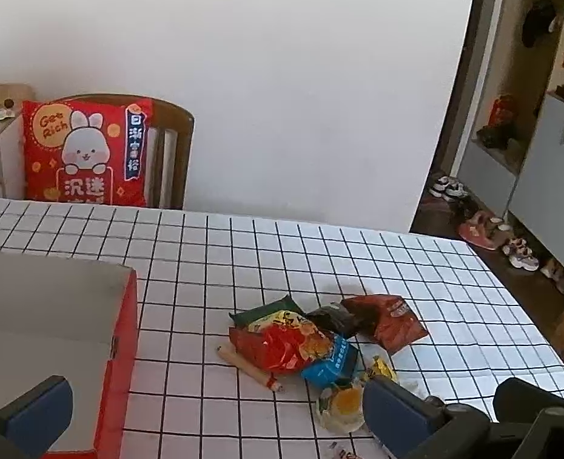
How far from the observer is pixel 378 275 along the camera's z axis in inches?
26.88

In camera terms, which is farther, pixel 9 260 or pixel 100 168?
pixel 100 168

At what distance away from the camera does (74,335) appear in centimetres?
44.7

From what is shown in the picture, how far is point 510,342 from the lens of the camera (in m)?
0.602

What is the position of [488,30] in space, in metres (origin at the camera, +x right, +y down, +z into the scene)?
(1.442, -1.368, 2.667)

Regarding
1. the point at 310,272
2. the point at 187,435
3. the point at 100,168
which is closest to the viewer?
the point at 187,435

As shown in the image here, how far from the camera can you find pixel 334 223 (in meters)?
1.540

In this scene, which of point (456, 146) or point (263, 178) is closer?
point (263, 178)

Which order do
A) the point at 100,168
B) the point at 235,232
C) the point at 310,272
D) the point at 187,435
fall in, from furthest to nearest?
the point at 100,168 > the point at 235,232 > the point at 310,272 > the point at 187,435

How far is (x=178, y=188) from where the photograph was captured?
126.8cm

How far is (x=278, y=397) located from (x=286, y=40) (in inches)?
40.56

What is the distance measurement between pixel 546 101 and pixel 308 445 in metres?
2.600

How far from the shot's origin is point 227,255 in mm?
650

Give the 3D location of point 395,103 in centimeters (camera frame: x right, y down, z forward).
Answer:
(36.0, -39.3, 135.4)

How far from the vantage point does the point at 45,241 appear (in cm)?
59.5

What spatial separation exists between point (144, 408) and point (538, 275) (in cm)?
256.5

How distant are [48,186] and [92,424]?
0.890 m

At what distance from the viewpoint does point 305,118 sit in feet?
4.370

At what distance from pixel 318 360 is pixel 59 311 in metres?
0.277

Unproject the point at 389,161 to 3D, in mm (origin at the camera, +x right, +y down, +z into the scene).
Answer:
(356, -226, 1460)

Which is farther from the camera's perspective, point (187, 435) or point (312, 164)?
point (312, 164)

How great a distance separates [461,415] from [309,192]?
4.547 ft

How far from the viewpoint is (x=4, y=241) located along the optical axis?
577 mm
